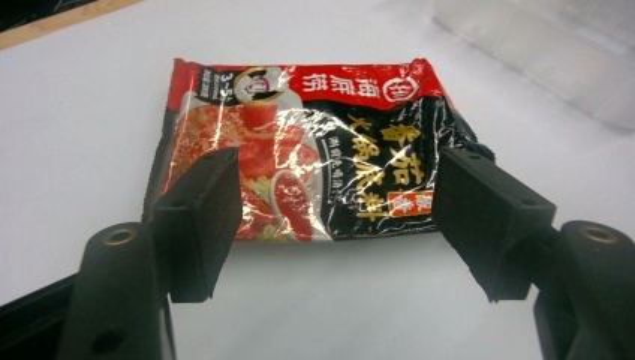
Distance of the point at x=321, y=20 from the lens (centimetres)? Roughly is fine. 34 cm.
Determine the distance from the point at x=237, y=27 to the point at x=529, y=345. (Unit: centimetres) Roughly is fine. 35 cm.
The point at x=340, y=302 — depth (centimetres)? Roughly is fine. 19 cm.
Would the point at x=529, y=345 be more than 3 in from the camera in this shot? Yes.
